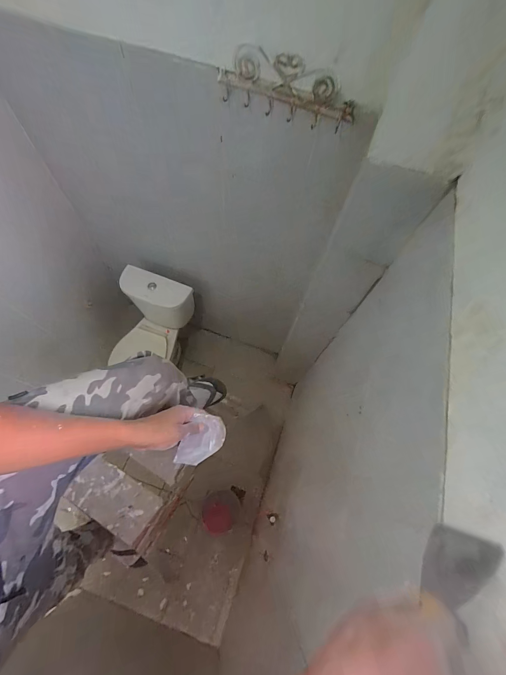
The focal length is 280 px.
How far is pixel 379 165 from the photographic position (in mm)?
650

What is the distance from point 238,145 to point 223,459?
186.6 centimetres

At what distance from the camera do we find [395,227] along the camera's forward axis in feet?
2.67

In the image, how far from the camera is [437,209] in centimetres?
70.7

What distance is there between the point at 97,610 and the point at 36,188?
2163mm

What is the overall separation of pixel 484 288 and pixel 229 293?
138.0cm

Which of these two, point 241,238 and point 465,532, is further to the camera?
point 241,238

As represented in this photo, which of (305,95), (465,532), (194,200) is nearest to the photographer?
(465,532)

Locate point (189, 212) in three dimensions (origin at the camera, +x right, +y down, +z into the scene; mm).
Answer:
(-302, -595, 1338)

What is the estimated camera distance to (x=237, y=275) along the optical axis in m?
1.62

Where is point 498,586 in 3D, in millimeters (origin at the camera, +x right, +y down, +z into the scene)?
(225, 228, 258)

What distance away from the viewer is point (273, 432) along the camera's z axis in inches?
81.54

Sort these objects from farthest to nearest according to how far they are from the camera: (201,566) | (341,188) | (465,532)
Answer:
(201,566) → (341,188) → (465,532)

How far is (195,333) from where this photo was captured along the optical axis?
2.18m

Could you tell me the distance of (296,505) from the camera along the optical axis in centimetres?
185.7

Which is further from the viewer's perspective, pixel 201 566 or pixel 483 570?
pixel 201 566

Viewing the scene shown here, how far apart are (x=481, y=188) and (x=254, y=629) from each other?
2161 mm

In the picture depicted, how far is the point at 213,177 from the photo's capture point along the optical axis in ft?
3.69

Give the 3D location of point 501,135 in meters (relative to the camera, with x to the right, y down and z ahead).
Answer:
(0.462, -0.376, 0.523)

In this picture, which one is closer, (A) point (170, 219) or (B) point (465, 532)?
(B) point (465, 532)

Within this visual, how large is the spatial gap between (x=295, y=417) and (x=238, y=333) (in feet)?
2.46

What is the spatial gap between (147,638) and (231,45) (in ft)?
8.37

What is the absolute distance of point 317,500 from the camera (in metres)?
1.83
